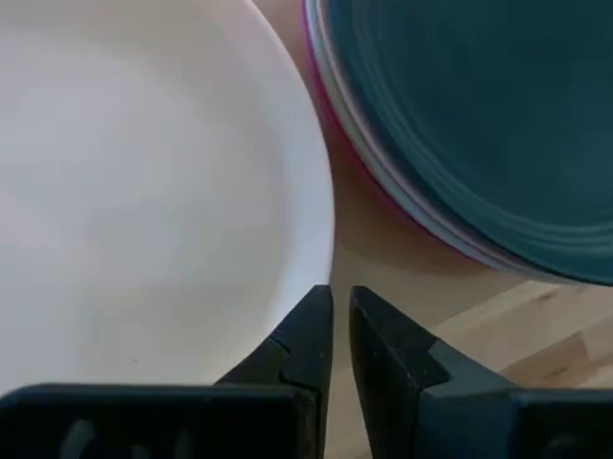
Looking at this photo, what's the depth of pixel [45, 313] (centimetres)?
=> Around 14.3 centimetres.
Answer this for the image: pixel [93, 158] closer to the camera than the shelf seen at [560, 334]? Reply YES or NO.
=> YES
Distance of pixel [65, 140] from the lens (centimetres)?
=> Close to 14.5 centimetres.
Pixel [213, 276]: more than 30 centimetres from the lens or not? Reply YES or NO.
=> NO
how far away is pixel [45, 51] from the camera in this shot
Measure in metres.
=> Somewhere near 0.140 metres.
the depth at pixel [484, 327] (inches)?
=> Around 13.6 inches.
